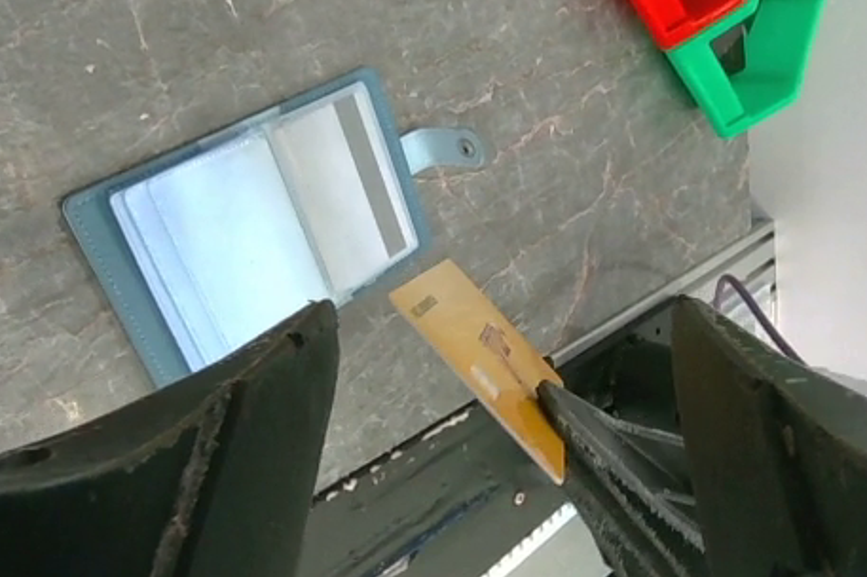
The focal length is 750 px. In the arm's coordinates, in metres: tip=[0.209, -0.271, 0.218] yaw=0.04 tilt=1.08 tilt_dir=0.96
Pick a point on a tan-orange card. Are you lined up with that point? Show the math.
Tan-orange card: at (477, 342)
Where the gripper would land if lowered straight down: (101, 244)
Error right in the picture ≈ 0.021 m
Error up in the picture ≈ -0.013 m
Picture right, in the arm's axes = (cos(yaw), sin(yaw)) = (cos(0.04), sin(0.04)) = (0.999, 0.040)
Picture up, in the arm's axes = (-sin(yaw), cos(yaw)) = (-0.040, 0.999)
Move = error right × picture right + error up × picture up = 0.021 × (0.999, 0.040) + (-0.013) × (-0.040, 0.999) = (0.021, -0.012) m
New position = tip + move = (0.209, -0.271) + (0.021, -0.012) = (0.230, -0.283) m
Distance to move = √(0.021² + (-0.012)²) = 0.024 m
Lined up (within 0.02 m)? 0.024 ≥ 0.02, so no
